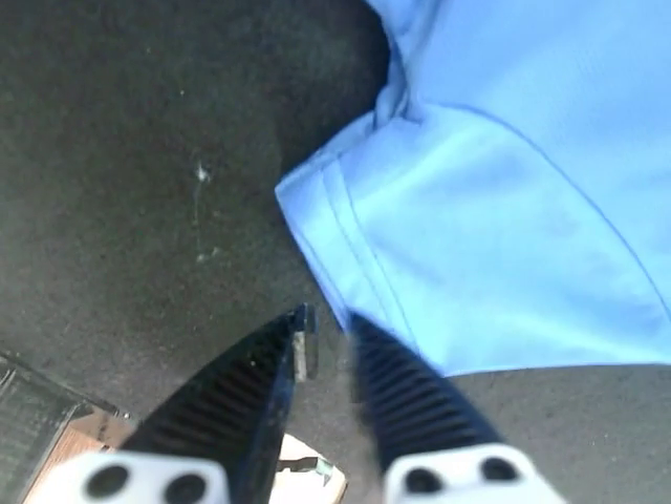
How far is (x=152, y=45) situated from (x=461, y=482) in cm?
12.4

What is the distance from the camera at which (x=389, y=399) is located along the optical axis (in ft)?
0.318

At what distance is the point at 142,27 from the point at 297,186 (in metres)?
0.056

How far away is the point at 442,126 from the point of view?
0.392 feet

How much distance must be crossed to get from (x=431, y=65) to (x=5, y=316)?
20.5cm

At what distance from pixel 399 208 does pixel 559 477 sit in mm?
195

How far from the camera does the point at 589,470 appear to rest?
24.0 cm

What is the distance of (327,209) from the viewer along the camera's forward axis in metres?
0.136

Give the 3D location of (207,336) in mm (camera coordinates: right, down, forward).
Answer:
(-60, 36, 201)

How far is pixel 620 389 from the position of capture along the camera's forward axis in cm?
19.6

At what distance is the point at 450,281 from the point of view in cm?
14.6

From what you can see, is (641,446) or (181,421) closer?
(181,421)

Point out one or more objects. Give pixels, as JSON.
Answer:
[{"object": "blue shirt", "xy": [503, 231]}]

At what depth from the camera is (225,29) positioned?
0.393 feet

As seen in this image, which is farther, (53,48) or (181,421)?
(53,48)

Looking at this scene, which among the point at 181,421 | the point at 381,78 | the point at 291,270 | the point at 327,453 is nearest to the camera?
the point at 181,421

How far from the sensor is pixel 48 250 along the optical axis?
0.177m

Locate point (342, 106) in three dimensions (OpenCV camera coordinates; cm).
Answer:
(-0.2, -4.0, 12.9)
